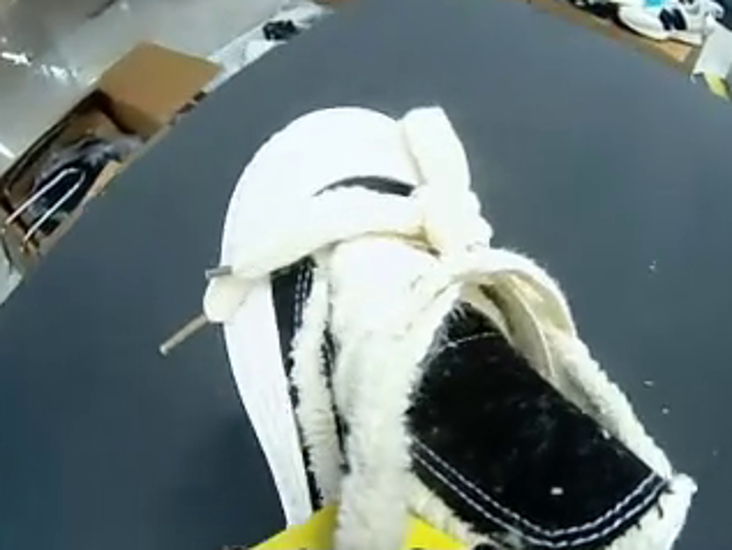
From the camera, how far is pixel (x=28, y=246) (m)? Answer in JSON.
Answer: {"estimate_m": 0.996}
How do pixel (x=296, y=21) and pixel (x=236, y=79) compare, which is closer to the camera? Answer in JSON.
Answer: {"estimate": "pixel (x=236, y=79)"}
At what distance from the camera does pixel (x=234, y=68) appear (m)? Answer in JSON.
Answer: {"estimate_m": 1.370}
